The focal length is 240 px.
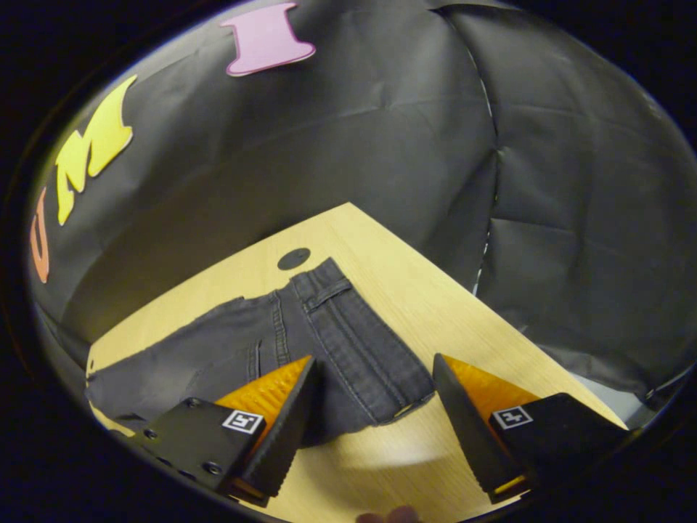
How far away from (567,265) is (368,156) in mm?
600

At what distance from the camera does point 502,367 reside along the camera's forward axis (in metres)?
0.114

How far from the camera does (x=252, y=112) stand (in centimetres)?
30.3

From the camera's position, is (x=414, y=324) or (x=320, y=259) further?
(x=320, y=259)

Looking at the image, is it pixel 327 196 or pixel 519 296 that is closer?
pixel 327 196

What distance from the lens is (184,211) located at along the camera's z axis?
1.168 feet

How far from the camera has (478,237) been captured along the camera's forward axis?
22.27 inches

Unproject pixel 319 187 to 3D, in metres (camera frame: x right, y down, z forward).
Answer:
(-0.057, -0.162, 0.428)

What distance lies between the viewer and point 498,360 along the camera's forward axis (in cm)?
11.9

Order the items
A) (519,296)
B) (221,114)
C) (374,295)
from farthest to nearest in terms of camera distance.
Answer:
1. (519,296)
2. (221,114)
3. (374,295)

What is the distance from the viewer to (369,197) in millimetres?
457

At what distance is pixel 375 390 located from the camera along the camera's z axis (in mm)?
129

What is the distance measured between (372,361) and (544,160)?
57.5cm

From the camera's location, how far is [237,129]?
1.029 feet

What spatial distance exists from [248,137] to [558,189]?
0.662m

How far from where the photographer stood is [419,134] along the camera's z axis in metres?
0.393

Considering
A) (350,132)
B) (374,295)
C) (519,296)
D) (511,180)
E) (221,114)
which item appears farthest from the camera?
(519,296)

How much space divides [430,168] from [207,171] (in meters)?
0.438

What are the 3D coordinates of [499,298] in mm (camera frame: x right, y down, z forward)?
(489, 137, 636)

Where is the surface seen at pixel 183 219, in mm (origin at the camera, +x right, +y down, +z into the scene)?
(-322, -94, 363)

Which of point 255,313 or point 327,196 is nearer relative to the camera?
point 255,313

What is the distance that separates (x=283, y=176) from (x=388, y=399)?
414 millimetres

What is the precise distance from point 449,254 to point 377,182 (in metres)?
0.286
